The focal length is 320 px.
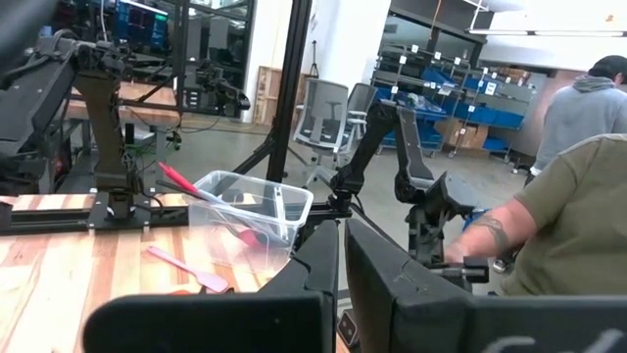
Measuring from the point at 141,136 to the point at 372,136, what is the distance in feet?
9.491

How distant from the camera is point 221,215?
2.068ft

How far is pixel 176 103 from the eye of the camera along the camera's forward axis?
2016mm

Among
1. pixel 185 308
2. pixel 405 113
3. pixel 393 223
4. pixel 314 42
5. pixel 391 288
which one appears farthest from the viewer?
pixel 314 42

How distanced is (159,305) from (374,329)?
52 mm

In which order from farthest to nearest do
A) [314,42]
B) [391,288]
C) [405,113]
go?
[314,42] > [405,113] > [391,288]

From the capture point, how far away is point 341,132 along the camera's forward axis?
3239 millimetres

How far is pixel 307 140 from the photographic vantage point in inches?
128.37

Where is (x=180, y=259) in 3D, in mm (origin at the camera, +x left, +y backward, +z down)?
(288, -675, 170)

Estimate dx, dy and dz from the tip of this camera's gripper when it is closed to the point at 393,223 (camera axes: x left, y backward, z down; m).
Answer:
(-0.728, -2.907, 0.393)

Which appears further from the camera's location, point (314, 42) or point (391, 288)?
point (314, 42)

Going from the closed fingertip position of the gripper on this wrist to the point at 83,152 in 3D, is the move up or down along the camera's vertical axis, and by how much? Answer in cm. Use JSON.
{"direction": "up", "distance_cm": 23.5}

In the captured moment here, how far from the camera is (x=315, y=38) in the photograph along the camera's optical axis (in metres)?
4.748

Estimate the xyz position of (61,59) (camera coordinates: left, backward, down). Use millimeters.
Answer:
(400, -494, -189)

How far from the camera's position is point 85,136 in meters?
2.586

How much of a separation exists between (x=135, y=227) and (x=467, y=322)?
0.822 m

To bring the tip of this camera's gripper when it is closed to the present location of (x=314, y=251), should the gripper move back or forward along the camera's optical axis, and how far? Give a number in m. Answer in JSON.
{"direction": "back", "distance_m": 0.031}

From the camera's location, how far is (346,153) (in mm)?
3454

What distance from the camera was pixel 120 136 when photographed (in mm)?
637

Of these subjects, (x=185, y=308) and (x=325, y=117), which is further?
(x=325, y=117)

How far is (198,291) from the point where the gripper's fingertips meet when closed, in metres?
0.577

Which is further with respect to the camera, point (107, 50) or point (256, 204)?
point (256, 204)

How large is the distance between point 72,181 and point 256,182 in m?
1.911

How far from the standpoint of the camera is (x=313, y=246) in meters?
0.082

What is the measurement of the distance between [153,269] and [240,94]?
4.818 feet

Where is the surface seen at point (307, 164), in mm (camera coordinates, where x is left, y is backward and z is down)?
(96, -3613, -175)
